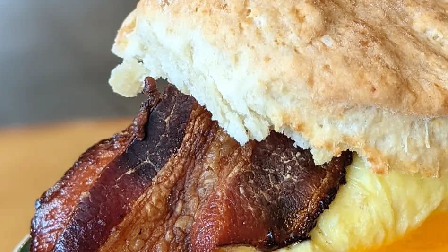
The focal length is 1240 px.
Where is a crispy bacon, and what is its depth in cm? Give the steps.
Pixel: (172, 201)
Edge pixels: (33, 237), (349, 155)
Size in pixels = √((349 − 33)² + (237 − 155)²) = 326 px
True size ≈ 6.9 cm
Depth = focal length × true size / size in pixels = 1240 × 6.9 / 326 = 26.2 cm
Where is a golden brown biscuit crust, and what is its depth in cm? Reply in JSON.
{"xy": [346, 57], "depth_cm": 25.1}
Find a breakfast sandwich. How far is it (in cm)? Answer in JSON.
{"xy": [318, 187], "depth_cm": 26.1}
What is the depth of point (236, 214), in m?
0.254
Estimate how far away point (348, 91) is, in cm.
24.7
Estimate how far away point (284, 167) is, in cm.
26.4
